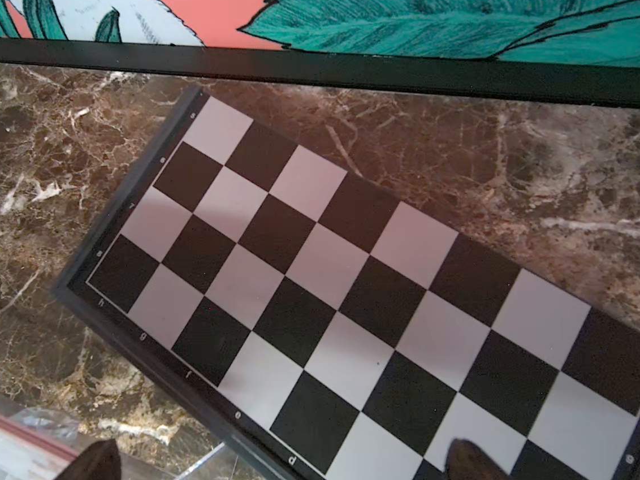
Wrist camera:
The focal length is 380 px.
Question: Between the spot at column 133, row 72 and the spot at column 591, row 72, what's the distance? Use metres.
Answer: about 0.288 m

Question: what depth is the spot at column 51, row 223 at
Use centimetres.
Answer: about 22.4 cm

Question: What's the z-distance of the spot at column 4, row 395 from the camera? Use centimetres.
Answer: about 19.8 cm

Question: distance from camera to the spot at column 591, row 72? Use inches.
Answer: about 9.8 in

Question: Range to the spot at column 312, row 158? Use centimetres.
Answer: about 18.3 cm

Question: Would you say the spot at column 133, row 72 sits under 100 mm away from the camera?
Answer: no

